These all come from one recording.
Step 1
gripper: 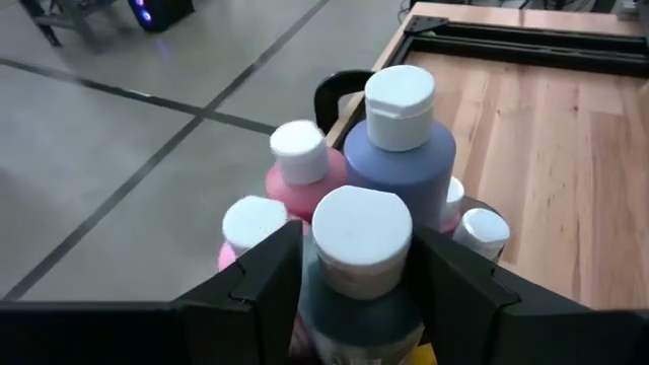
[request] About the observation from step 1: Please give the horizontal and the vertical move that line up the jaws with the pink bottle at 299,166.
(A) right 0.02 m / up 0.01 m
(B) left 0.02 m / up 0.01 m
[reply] B
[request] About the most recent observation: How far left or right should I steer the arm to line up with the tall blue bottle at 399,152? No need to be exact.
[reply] Right 0.02 m
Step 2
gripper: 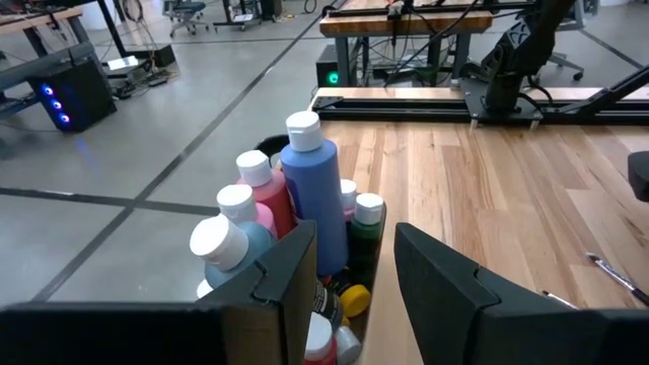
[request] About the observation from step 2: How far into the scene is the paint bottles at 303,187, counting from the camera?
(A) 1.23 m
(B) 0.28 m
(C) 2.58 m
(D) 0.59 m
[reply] B
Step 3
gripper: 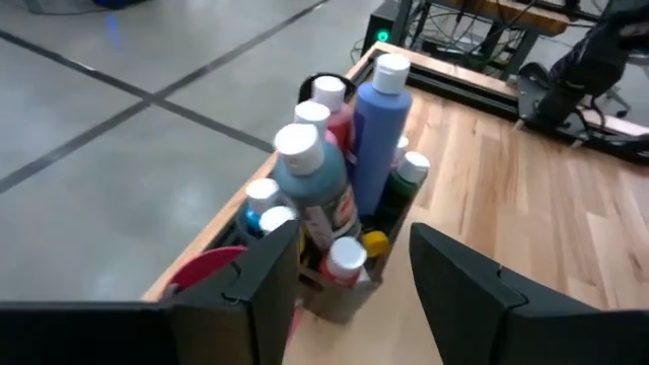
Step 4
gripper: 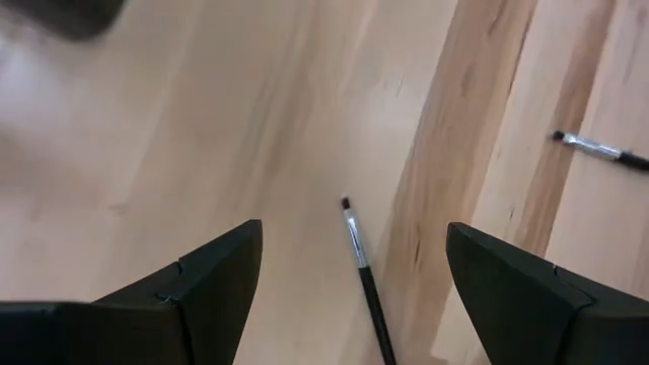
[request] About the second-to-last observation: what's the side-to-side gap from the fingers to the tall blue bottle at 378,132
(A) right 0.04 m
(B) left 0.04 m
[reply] A
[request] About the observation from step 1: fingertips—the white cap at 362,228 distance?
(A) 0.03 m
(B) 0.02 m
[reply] B
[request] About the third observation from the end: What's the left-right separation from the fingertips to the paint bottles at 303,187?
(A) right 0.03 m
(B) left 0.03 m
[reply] B
